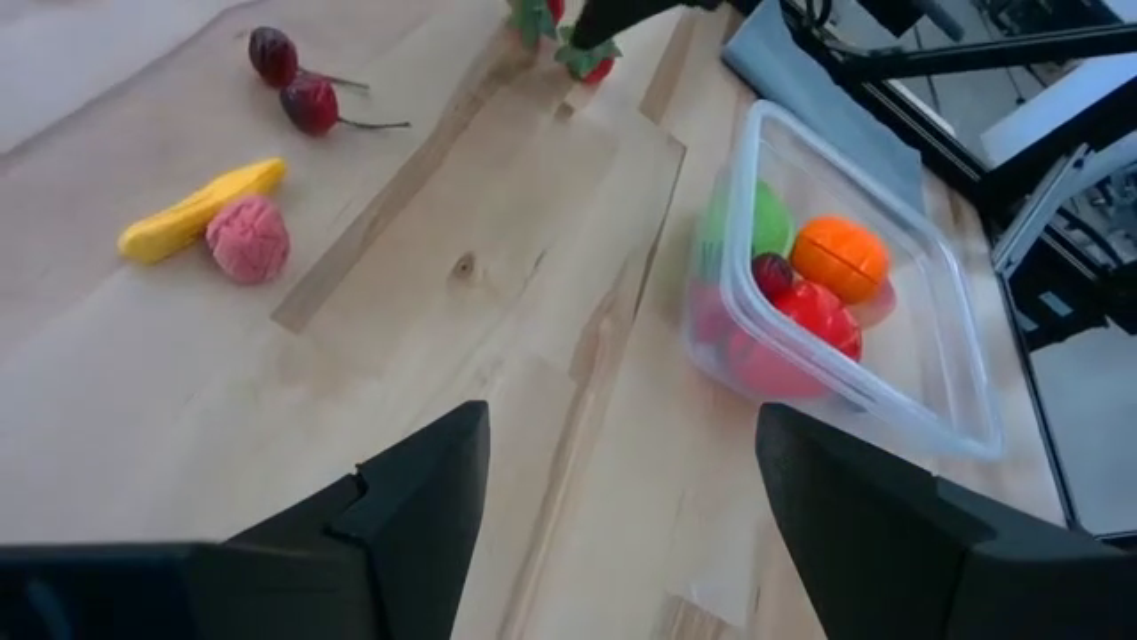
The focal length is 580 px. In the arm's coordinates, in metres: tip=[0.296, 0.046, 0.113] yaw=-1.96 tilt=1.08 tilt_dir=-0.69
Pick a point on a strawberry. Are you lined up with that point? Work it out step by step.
Strawberry: at (590, 63)
Going straight down, the gripper lands at: (441, 567)
Gap right in the image ~ 0.040 m
Gap up in the image ~ 0.294 m
Image right, in the arm's axes = (cos(yaw), sin(yaw)) = (cos(-1.96), sin(-1.96)) = (-0.379, -0.925)
Image up, in the arm's axes = (-sin(yaw), cos(yaw)) = (0.925, -0.379)
Move = gap right * image right + gap up * image up = 0.040 * (-0.379, -0.925) + 0.294 * (0.925, -0.379) = (0.257, -0.148) m
Target = tip + move = (0.296, 0.046) + (0.257, -0.148) = (0.553, -0.102) m
Distance to move = sqrt(0.257**2 + (-0.148)**2) = 0.297 m
Lined up (within 0.02 m)? 0.297 >= 0.02, so no
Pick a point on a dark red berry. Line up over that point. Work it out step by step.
Dark red berry: at (274, 59)
Going straight down, the gripper lands at: (441, 567)
Gap right in the image ~ -0.108 m
Gap up in the image ~ 0.182 m
Image right, in the arm's axes = (cos(yaw), sin(yaw)) = (cos(-1.96), sin(-1.96)) = (-0.379, -0.925)
Image up, in the arm's axes = (-sin(yaw), cos(yaw)) = (0.925, -0.379)
Move = gap right * image right + gap up * image up = -0.108 * (-0.379, -0.925) + 0.182 * (0.925, -0.379) = (0.209, 0.031) m
Target = tip + move = (0.296, 0.046) + (0.209, 0.031) = (0.505, 0.077) m
Distance to move = sqrt(0.209**2 + 0.031**2) = 0.211 m
Lined up before the move (within 0.02 m)? 0.211 >= 0.02, so no
